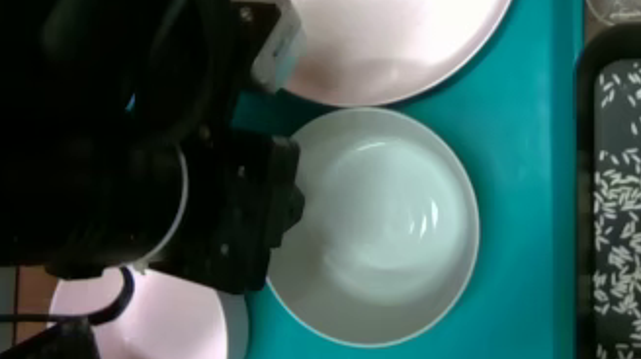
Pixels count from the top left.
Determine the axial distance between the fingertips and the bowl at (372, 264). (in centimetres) Approx. 22.5 centimetres
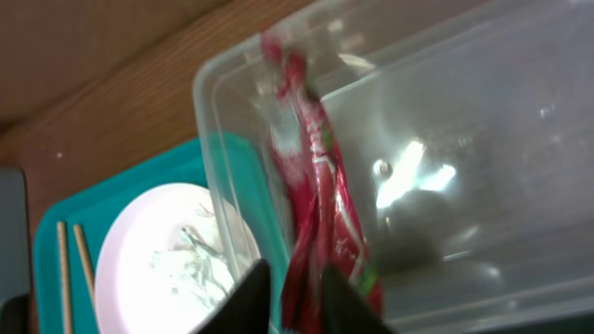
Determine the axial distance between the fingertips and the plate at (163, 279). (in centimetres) Approx. 15.2 centimetres
